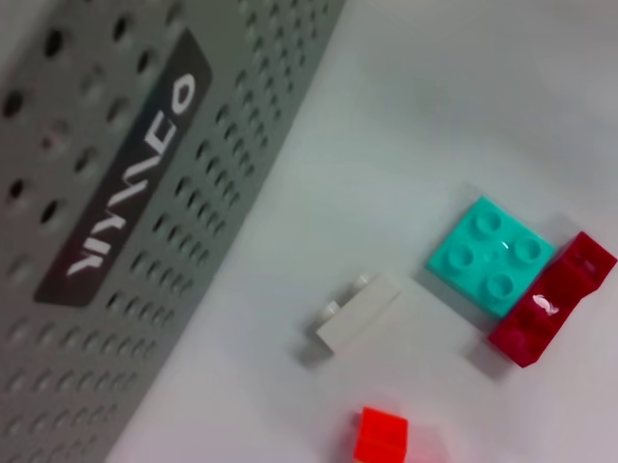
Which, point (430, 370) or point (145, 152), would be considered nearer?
point (145, 152)

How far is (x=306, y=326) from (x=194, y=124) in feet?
0.33

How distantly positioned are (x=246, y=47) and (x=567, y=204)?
135 millimetres

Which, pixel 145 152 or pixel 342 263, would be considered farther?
pixel 342 263

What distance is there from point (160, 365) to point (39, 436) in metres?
0.06

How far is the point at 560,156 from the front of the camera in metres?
0.22

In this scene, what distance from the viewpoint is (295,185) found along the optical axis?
22.2 cm

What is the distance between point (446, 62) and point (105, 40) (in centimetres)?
16.8

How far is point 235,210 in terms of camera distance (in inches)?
7.40

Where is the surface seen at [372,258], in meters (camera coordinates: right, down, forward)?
(0.025, 0.008, 0.214)

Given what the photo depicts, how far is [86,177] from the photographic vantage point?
0.334ft

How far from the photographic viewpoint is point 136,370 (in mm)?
171

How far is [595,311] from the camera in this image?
0.21 metres

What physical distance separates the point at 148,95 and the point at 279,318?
118 millimetres

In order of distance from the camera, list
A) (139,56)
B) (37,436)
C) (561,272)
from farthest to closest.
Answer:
1. (561,272)
2. (37,436)
3. (139,56)

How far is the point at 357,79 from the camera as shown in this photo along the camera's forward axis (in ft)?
0.76

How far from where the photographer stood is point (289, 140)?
0.23m

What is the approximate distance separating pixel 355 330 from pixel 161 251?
0.08 metres

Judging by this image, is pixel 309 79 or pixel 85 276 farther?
pixel 309 79

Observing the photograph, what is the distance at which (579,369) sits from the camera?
202 millimetres

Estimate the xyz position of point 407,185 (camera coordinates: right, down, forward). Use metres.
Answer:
(0.039, -0.019, 0.220)

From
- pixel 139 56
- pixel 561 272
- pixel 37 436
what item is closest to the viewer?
pixel 139 56

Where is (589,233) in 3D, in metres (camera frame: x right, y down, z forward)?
(0.102, -0.001, 0.212)
